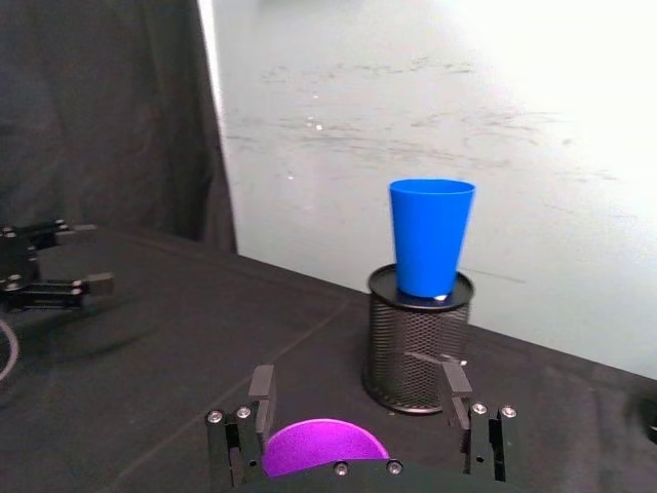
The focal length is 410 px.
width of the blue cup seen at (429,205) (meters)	0.049
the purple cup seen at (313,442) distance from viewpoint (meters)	0.208
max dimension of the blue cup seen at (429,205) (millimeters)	96
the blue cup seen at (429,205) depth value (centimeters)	28.0
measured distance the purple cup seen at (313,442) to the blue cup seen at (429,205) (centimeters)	16.7
